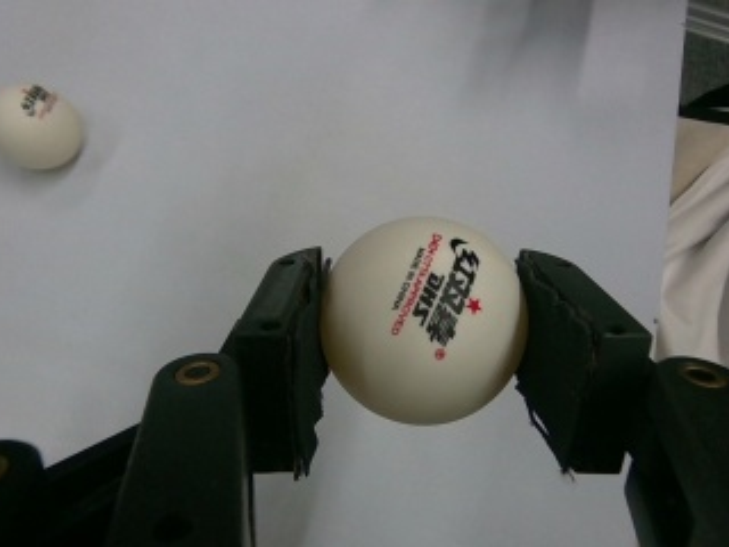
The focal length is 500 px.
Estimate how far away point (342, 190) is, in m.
0.254
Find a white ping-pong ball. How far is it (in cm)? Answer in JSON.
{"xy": [30, 119], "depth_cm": 22.0}
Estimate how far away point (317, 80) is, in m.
0.277
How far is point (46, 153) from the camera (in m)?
0.231
